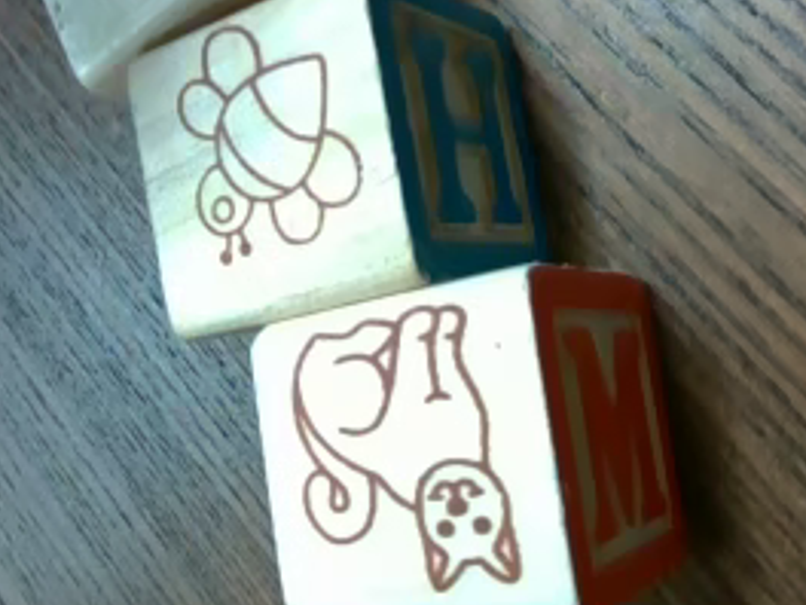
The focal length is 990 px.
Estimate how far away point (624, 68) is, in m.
0.106
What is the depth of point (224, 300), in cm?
9.6
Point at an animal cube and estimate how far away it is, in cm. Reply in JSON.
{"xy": [474, 505], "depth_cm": 8.2}
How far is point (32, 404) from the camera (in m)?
0.156
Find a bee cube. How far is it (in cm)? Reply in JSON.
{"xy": [328, 111], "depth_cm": 9.0}
